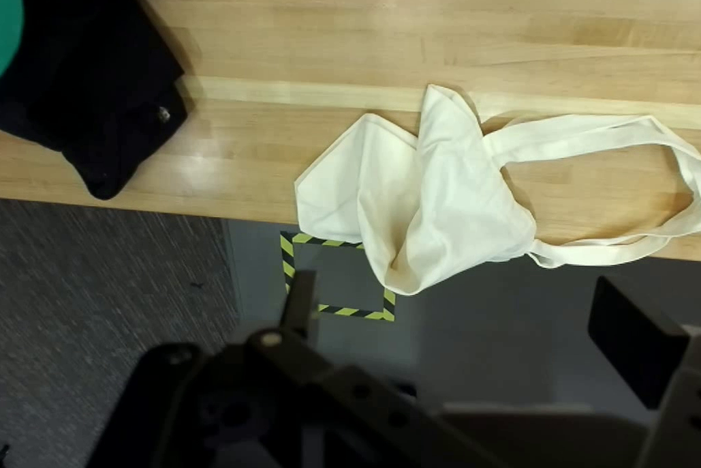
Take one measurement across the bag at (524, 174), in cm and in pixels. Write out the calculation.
Real span ~ 44.5 cm
Opposite edges: (296, 208), (696, 149)
Span in the image = sqrt((696 - 296)**2 + (208 - 149)**2) = 404 px
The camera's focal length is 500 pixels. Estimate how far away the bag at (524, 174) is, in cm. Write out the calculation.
Distance from the camera = focal length * real span / span in the image = 500 * 44.5 / 404 = 55.1 cm
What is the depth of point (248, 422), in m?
0.114
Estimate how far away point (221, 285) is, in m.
2.349
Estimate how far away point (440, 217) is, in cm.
54.3
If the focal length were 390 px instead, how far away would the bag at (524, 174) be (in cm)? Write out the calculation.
Distance from the camera = focal length * real span / span in the image = 390 * 44.5 / 404 = 43.0 cm
